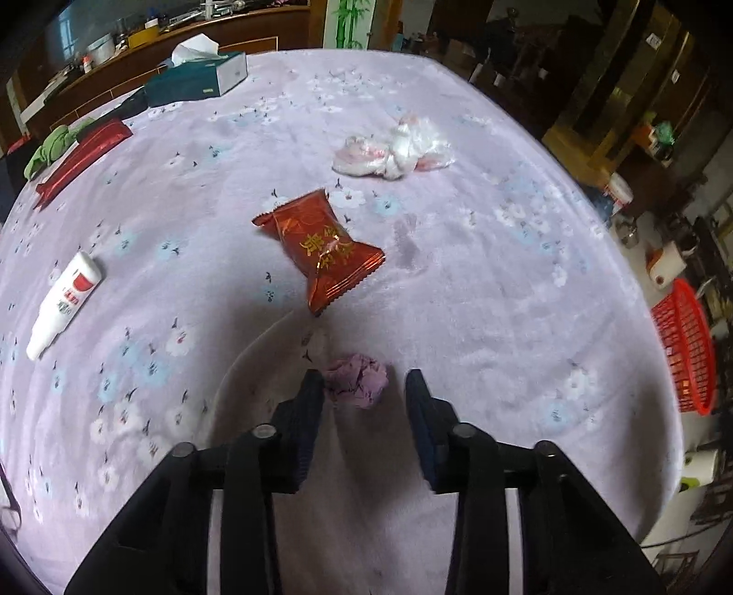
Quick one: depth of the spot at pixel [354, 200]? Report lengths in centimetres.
19.9
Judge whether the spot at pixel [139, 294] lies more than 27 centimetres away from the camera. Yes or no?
no
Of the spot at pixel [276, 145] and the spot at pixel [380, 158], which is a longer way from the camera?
spot at pixel [276, 145]
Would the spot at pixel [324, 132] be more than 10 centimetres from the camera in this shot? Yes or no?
yes
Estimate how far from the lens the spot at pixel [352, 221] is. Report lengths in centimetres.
19.0
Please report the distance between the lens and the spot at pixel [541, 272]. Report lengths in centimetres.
19.3
